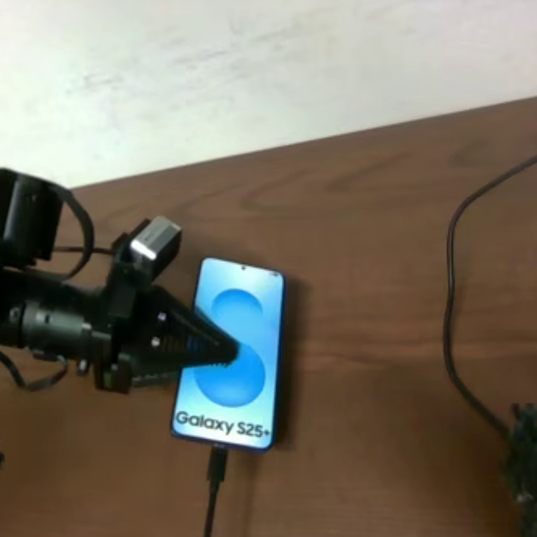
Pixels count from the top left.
**Question:** How far forward, along the gripper's axis, is the phone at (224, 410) from the tips of the jaws? No need to be exact. Reply in plain English.
**Answer:** Along the tool axis, the phone sits beyond the tool tip by 24 cm.

